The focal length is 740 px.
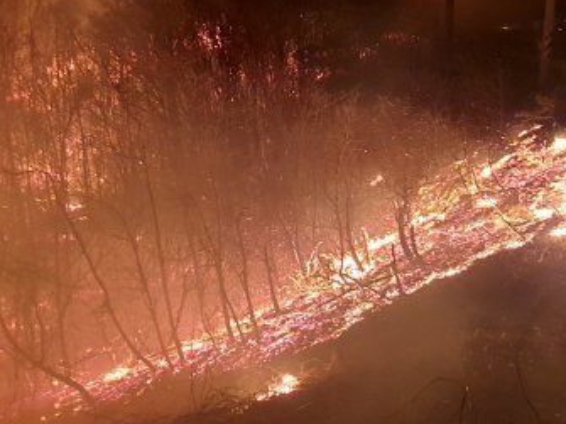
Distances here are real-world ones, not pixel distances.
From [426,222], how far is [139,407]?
269 inches

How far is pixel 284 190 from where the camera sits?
18251 millimetres

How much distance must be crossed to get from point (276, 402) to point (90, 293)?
12627mm

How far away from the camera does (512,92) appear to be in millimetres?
18525

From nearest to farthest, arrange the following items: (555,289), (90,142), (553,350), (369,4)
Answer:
(553,350), (555,289), (90,142), (369,4)

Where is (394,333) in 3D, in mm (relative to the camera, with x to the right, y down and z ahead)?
(1338, 1464, 8957)

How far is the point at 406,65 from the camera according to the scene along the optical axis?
2055 cm

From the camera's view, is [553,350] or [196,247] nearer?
[553,350]

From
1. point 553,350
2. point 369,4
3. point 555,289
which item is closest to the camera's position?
point 553,350

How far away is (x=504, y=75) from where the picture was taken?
1785cm

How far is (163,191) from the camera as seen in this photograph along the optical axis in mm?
17008

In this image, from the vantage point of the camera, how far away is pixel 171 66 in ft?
50.4

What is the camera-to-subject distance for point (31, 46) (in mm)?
14412

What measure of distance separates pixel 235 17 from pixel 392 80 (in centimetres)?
492

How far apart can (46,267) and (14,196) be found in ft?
5.67

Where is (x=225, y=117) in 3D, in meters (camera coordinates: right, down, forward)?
(-1.26, -2.07, 16.27)

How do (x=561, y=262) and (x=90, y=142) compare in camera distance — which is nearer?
(x=561, y=262)

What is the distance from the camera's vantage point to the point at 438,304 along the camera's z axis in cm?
934

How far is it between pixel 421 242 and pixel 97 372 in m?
8.18

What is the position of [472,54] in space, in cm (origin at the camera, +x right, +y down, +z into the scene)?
(529, -440, 2115)

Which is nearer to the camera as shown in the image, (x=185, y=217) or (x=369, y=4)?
(x=185, y=217)

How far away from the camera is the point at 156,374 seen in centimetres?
1367

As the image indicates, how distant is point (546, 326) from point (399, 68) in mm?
14002
